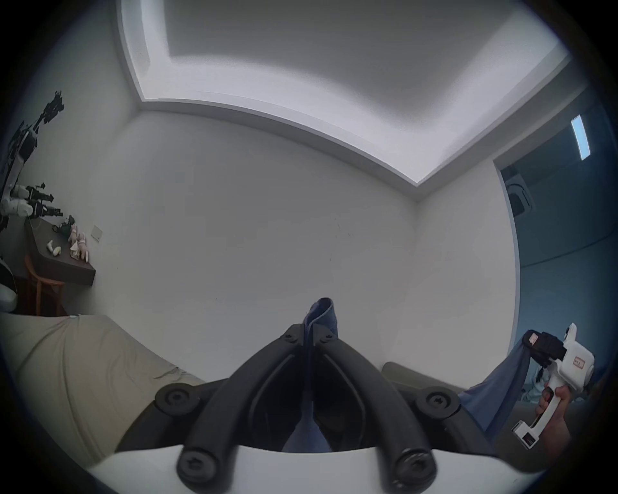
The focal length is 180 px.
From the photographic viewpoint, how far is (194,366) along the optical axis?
818 millimetres

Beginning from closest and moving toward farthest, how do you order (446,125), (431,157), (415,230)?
(446,125)
(431,157)
(415,230)

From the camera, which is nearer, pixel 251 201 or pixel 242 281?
pixel 242 281

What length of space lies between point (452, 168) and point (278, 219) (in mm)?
1347

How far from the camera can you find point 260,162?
49.14 inches

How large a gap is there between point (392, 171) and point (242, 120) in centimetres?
134.9

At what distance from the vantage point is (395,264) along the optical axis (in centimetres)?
128.3

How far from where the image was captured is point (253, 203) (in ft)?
3.81

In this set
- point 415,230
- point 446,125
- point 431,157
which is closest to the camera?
point 446,125

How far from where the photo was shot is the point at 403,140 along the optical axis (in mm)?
1146

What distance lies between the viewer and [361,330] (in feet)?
3.62

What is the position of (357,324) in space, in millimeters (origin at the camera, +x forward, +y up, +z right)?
(1109, -502, 316)

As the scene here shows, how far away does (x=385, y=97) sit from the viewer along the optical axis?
2.883 ft

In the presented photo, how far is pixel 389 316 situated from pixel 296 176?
1226 mm

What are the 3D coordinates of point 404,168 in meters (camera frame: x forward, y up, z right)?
(1.368, 0.693, 0.836)

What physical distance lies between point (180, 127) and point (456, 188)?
241.7cm

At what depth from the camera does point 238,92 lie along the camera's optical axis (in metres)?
1.13

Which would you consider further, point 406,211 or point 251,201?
point 406,211

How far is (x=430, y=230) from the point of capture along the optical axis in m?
1.24

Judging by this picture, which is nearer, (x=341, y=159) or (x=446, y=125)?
(x=446, y=125)

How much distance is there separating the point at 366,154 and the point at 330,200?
0.52m

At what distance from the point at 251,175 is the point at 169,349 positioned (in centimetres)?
130.8

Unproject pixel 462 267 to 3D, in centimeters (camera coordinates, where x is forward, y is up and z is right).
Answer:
(83.0, -11.7, 90.7)
